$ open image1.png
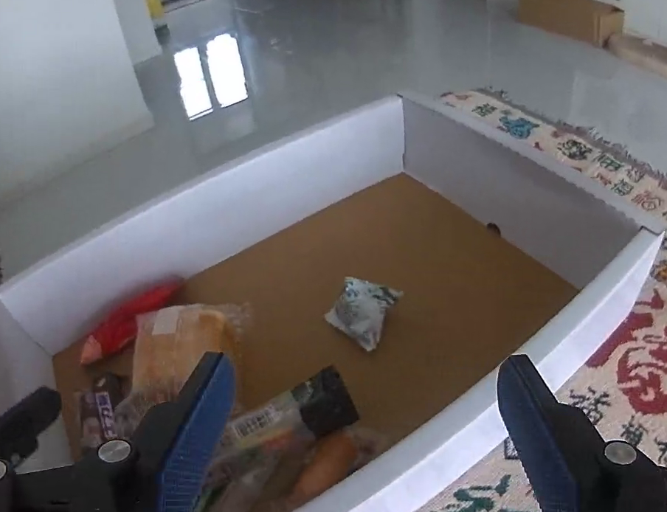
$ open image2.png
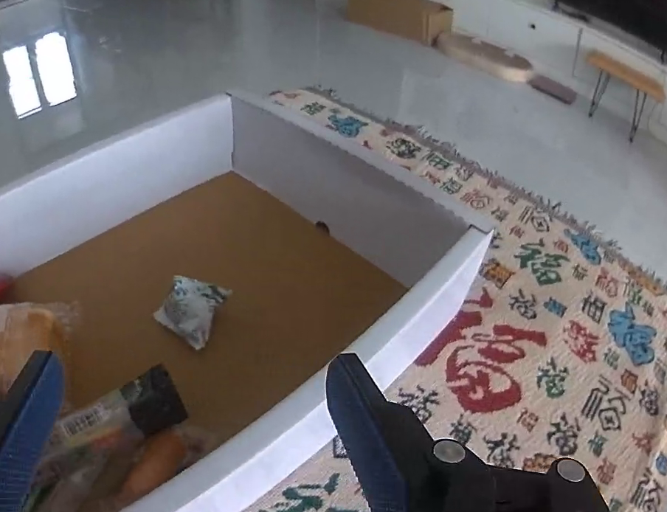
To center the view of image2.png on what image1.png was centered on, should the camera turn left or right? Left.
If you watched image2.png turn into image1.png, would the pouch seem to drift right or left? Right.
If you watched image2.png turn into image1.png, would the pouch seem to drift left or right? Right.
